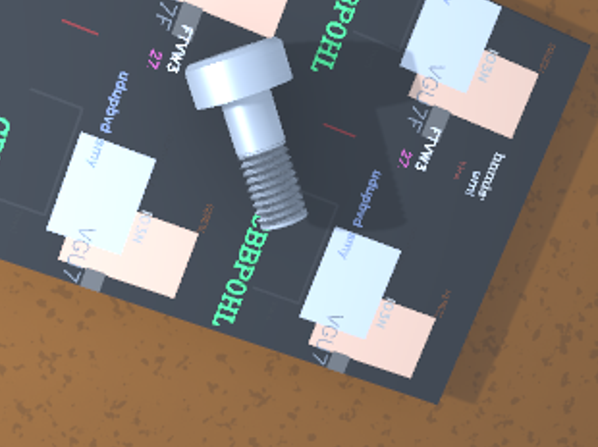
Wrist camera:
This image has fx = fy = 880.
Kindly provide the distance between the book near column 155, row 180 and pixel column 247, row 280. In mm, please. Return JSON.

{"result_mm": 57}

Is pixel column 207, row 62 nearer the camera than pixel column 338, row 324, or is it the reverse? Return JSON.

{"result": "pixel column 207, row 62"}

Need depth of pixel column 550, row 411 from the camera. In mm, please. Return JSON.

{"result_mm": 427}

What's the depth of the bolt near column 253, row 122 in this frame (mm)? Return JSON.

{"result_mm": 329}

Say the depth of the book near column 155, row 180. In mm, please. Return JSON.

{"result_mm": 351}

